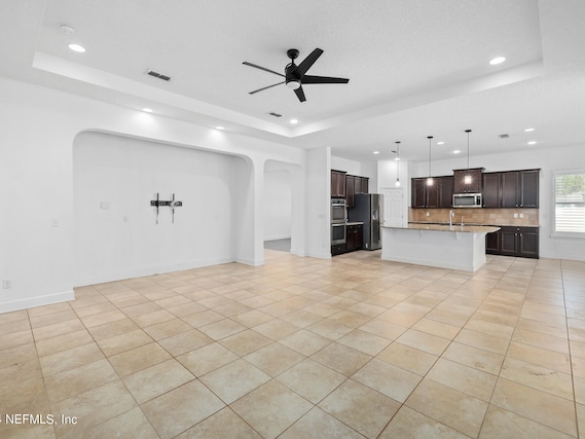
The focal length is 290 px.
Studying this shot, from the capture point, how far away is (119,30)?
10.0ft

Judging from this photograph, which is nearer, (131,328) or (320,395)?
(320,395)

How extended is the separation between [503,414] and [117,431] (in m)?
2.48

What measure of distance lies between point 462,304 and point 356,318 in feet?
5.45

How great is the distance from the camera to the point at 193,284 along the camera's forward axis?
5175 mm

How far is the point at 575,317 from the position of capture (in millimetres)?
3609

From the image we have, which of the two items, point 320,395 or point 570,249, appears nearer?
point 320,395

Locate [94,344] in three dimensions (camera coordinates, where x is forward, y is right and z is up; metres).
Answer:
(2.92, -1.98, -1.25)

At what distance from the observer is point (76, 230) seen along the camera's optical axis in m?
4.87

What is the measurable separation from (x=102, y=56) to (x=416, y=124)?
5154mm

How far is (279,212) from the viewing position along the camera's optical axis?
12196mm

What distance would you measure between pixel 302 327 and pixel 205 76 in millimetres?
3586

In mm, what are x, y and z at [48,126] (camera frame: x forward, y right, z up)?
(4084, -3406, 1293)

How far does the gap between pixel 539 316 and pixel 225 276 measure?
4926mm

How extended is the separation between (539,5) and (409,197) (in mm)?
8034

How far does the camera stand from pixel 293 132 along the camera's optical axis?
6.72 m

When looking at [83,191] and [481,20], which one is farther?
[83,191]

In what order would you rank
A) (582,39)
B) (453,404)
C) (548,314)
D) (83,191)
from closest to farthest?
(453,404)
(582,39)
(548,314)
(83,191)

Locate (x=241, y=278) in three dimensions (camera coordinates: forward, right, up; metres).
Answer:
(5.64, -0.99, -1.13)

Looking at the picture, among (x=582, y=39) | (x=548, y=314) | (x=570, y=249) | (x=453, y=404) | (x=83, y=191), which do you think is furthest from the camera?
(x=570, y=249)

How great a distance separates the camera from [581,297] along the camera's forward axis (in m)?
4.39

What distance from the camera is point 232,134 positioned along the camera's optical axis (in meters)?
6.35

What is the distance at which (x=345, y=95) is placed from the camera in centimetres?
471
